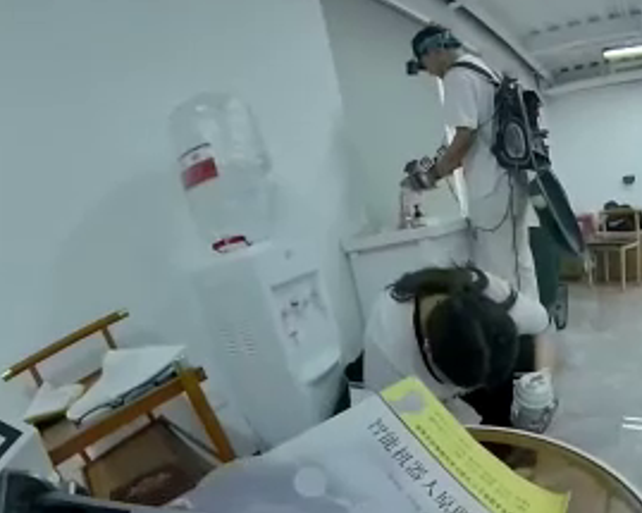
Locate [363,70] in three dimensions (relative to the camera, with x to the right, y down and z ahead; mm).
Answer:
(241, -1231, 2387)

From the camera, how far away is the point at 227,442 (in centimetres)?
53.6

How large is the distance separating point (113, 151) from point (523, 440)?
142.7 cm

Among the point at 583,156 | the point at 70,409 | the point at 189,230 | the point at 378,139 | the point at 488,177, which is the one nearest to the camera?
the point at 70,409

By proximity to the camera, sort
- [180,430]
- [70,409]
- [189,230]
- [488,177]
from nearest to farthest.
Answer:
[70,409]
[180,430]
[189,230]
[488,177]

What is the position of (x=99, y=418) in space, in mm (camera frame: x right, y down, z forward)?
(-347, 219, 482)

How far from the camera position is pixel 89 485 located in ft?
2.51

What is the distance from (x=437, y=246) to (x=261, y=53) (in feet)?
3.94

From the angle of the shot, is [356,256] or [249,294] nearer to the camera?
[249,294]

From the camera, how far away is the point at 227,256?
109.1cm

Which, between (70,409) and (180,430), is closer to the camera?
(70,409)

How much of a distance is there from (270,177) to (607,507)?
1.19 meters

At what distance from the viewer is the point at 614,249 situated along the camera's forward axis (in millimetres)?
2647

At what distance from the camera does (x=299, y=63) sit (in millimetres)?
1863

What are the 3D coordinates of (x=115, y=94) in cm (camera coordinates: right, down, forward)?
(-70.9, -58.6, 123.4)

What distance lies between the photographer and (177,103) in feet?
4.58

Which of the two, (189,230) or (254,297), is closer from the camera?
(254,297)

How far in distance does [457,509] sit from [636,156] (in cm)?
618.8

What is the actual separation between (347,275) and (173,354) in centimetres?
134.2

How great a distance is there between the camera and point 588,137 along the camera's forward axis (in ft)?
15.14

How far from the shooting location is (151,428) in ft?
3.37

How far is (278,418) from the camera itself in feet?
3.77

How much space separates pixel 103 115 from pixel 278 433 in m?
1.24
